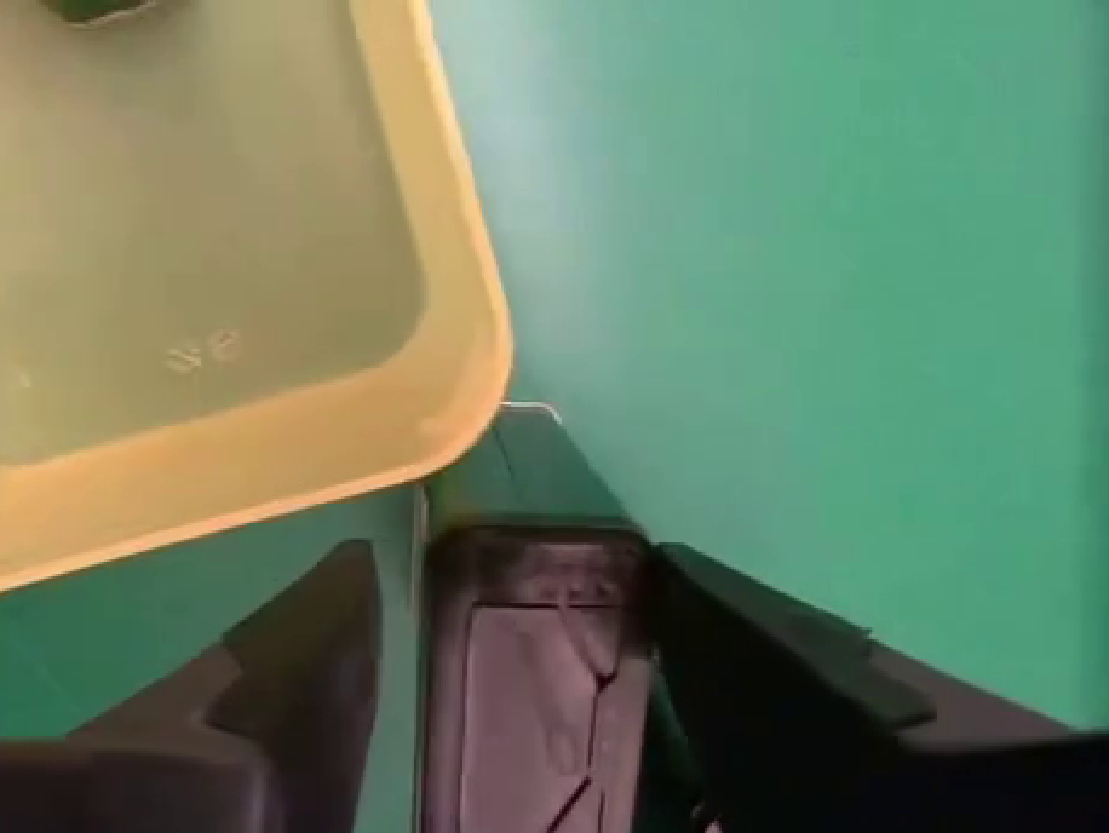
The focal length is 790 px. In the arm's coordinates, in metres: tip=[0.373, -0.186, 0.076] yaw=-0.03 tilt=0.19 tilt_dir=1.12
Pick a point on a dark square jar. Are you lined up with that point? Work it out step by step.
Dark square jar: pixel (533, 686)
Where the gripper would land: (520, 573)
Offset right in the picture ≈ 0.001 m
Offset up in the picture ≈ -0.012 m
Picture right, in the arm's axes = (cos(yaw), sin(yaw)) = (cos(-0.03), sin(-0.03)) = (1.000, -0.030)
Picture up, in the arm's axes = (-sin(yaw), cos(yaw)) = (0.030, 1.000)
Move = offset right · picture right + offset up · picture up = 0.001 · (1.000, -0.030) + (-0.012) · (0.030, 1.000) = (0.001, -0.012) m
Target = tip + move = (0.373, -0.186) + (0.001, -0.012) = (0.374, -0.198) m
Distance to move = √(0.001² + (-0.012)²) = 0.012 m
Lined up (within 0.02 m)? 0.012 < 0.02, so yes
